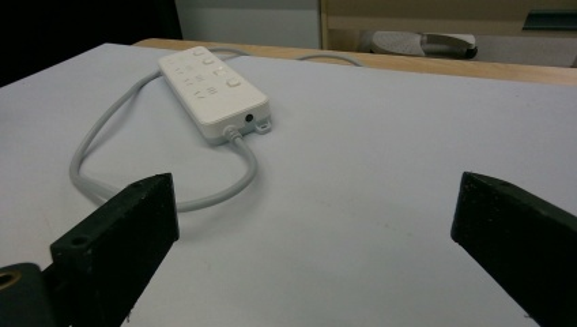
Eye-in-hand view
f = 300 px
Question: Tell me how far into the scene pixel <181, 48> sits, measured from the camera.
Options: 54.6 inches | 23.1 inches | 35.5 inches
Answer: 23.1 inches

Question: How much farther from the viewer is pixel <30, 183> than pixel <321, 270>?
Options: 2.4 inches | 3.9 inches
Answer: 3.9 inches

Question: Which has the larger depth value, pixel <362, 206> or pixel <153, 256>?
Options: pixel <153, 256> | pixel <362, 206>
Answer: pixel <362, 206>

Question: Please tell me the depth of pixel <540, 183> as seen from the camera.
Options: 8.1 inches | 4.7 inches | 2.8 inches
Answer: 8.1 inches

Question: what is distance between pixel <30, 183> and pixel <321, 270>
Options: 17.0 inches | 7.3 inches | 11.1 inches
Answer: 11.1 inches

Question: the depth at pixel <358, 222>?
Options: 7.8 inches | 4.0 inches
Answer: 7.8 inches

